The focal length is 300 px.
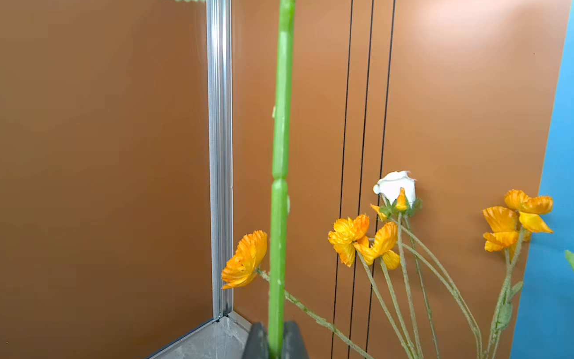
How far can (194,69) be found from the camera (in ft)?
2.226

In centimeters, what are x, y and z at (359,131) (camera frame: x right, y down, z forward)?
(12.7, -8.1, 52.6)

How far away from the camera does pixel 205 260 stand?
2.599 ft

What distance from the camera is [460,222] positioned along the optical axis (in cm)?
44.7

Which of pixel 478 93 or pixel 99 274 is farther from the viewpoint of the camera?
pixel 99 274

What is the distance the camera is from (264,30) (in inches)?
24.85

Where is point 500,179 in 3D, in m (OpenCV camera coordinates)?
(0.286, 0.000, 0.407)

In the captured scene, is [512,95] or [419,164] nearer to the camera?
[512,95]

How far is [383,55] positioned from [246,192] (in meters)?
0.430

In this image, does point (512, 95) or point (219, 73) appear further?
point (219, 73)

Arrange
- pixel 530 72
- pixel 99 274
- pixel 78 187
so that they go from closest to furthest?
pixel 530 72
pixel 78 187
pixel 99 274

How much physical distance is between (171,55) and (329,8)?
34.8cm

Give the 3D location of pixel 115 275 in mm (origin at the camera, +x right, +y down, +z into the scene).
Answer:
(-362, 188, 625)

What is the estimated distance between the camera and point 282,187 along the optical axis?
8.5 centimetres

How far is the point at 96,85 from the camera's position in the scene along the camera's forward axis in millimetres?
537

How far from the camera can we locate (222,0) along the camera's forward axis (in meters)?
0.672

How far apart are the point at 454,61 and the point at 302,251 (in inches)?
17.04

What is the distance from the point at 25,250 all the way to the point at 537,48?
0.807m

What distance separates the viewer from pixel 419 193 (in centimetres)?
47.8

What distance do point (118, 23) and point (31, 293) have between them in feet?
1.592

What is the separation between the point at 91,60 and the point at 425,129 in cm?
58.6

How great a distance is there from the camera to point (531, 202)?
329 millimetres

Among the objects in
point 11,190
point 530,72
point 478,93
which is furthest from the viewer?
point 11,190
